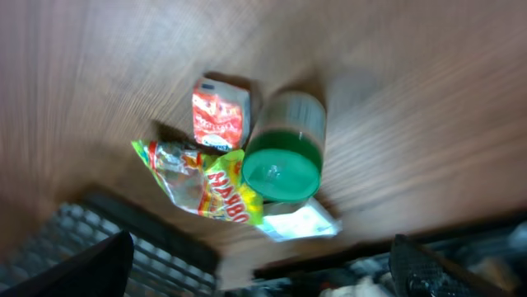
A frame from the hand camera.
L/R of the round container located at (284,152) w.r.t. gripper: right
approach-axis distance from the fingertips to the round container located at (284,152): 4 in
